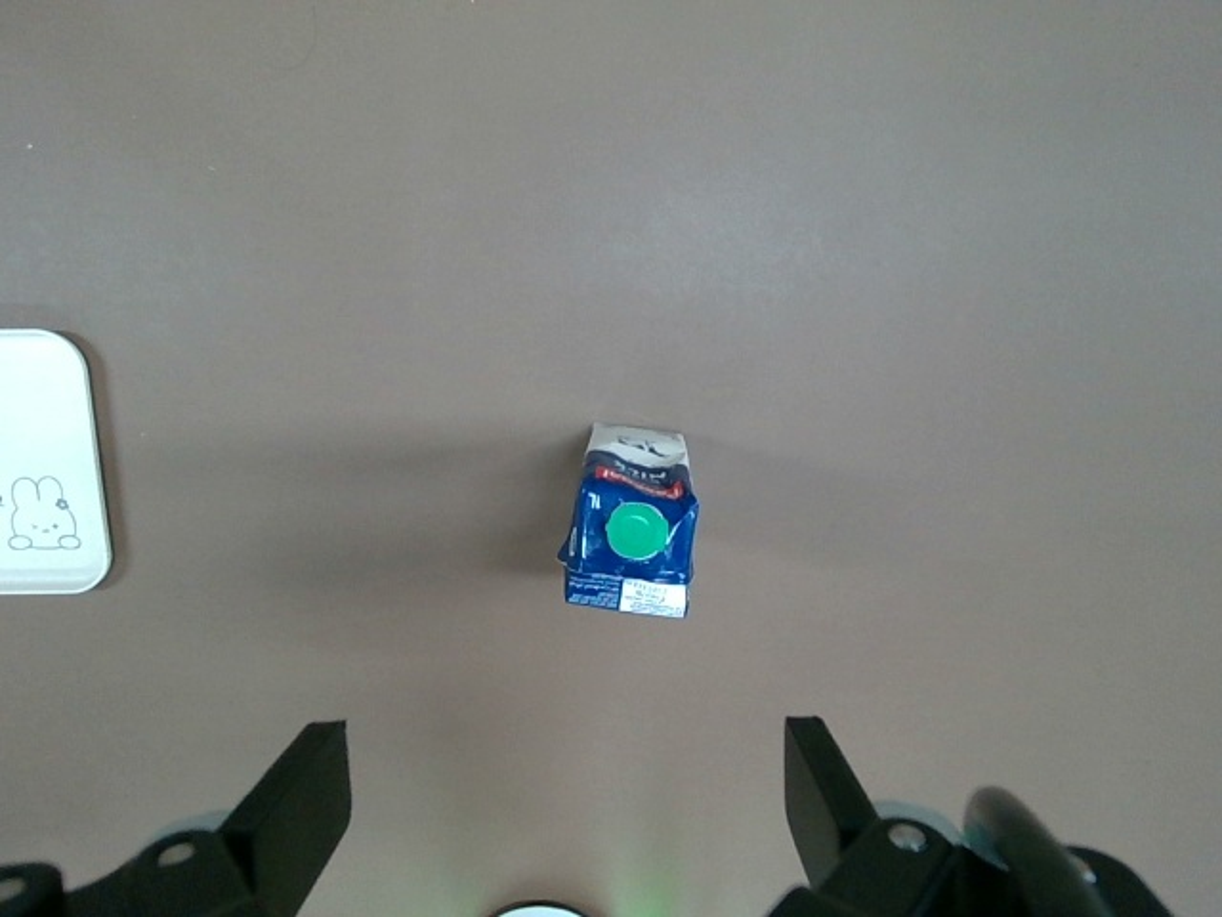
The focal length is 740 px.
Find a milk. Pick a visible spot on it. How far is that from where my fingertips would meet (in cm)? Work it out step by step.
Where the fingertips would meet: pixel (566, 730), depth: about 16.4 cm
Milk: pixel (632, 545), depth: about 41.4 cm
Forward = object depth - fingertip depth = 41.4 - 16.4 = 25.0 cm
Right of the fingertips: about 2.1 cm
Down from the fingertips: about -1.3 cm
Distance = sqrt(forward^2 + right^2 + down^2) = sqrt(25.0^2 + 2.1^2 + (-1.3)^2) = 25.1 cm
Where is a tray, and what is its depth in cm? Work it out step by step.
Position in the image: (48, 459)
Opposite edges: (57, 335), (57, 595)
Apparent size = 595 - 335 = 260 px
True size: about 22.0 cm
Depth = focal length * true size / apparent size = 740 * 22.0 / 260 = 62.6 cm
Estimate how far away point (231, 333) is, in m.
0.594
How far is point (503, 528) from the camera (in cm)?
62.6
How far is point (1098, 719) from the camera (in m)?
0.663
